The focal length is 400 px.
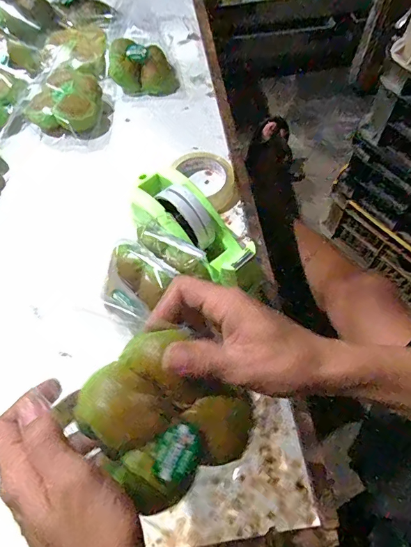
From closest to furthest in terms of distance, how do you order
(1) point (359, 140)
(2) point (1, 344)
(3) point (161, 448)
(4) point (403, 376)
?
1. (3) point (161, 448)
2. (4) point (403, 376)
3. (2) point (1, 344)
4. (1) point (359, 140)

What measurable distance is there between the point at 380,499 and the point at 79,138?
2.047 feet

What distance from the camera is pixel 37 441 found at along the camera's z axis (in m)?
0.218

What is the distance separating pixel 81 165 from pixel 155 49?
0.270m

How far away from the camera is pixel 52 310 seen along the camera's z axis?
1.636 ft

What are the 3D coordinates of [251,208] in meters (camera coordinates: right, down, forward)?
(0.066, -0.094, 0.581)

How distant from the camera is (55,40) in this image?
748 mm

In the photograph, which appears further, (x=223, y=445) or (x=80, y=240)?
(x=80, y=240)

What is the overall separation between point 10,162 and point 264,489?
0.587 m

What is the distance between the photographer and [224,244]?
0.468 metres

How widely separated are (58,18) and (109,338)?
0.674 metres

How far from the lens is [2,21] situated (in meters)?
0.748

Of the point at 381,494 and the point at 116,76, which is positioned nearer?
the point at 381,494

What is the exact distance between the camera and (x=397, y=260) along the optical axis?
30.81 inches

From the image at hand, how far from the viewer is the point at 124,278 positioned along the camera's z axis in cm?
41.6

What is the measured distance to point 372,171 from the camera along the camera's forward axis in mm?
704

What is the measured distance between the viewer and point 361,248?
857 millimetres

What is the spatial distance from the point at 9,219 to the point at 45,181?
0.079 metres

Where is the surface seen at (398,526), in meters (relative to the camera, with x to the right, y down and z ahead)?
(0.178, 0.233, 0.369)

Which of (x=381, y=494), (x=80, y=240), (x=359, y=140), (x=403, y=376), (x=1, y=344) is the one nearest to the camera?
(x=403, y=376)

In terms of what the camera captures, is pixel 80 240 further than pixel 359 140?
No

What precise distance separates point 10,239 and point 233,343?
1.392ft

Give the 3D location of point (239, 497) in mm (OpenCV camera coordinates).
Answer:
(35, 225, 402)
